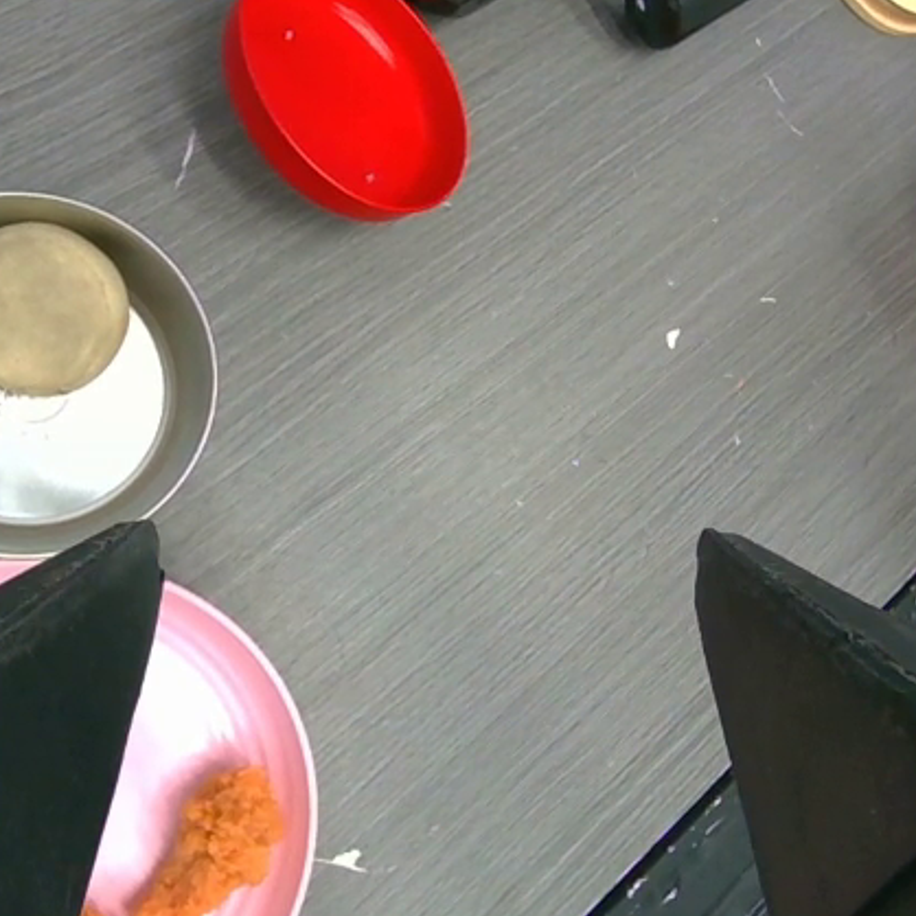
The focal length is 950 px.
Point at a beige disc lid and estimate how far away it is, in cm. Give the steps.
Position in the image: (36, 285)
Opposite edges: (38, 222), (38, 395)
Span in the image = 395 - 222 = 173 px
Physical span: about 5.8 cm
Distance from the camera = focal length * physical span / span in the image = 950 * 5.8 / 173 = 31.8 cm
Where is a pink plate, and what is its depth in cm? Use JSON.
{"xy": [218, 713], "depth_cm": 36.2}
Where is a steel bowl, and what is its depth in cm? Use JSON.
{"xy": [5, 472], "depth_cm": 34.1}
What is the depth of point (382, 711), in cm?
39.8
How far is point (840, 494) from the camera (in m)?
0.502
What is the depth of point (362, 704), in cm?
39.5
